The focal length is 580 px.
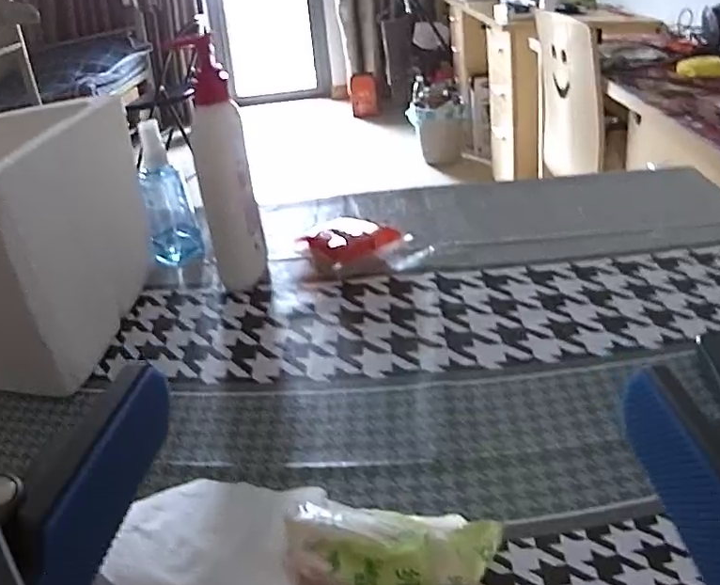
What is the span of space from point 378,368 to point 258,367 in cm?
7.9

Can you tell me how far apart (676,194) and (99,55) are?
11.781ft

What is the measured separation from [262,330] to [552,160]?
3.818ft

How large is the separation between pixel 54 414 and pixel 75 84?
3112mm

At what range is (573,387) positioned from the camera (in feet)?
1.066

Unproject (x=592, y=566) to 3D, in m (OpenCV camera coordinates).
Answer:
(0.101, 0.127, 0.225)

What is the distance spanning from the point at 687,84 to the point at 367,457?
3.028 feet

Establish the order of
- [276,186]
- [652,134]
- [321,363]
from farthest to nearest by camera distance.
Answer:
[276,186], [652,134], [321,363]

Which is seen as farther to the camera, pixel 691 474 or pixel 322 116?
pixel 322 116

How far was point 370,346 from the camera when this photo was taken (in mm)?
385

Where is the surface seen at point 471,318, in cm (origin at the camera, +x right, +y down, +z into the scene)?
(7.7, 1.9, 39.5)

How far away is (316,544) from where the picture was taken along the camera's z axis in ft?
0.720

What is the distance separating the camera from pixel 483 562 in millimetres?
222

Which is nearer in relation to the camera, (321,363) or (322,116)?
(321,363)

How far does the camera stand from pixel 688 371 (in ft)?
1.033

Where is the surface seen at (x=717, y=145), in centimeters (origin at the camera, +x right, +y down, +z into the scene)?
(45.6, -17.4, 61.6)

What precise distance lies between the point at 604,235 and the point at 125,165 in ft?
1.327

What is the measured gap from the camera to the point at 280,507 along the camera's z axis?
26.1cm

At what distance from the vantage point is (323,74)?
3.839 metres

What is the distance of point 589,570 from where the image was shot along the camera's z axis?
224mm

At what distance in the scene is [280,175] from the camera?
273.0 centimetres

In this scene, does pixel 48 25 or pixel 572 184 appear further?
pixel 48 25

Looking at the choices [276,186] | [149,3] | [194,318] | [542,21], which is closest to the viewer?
[194,318]
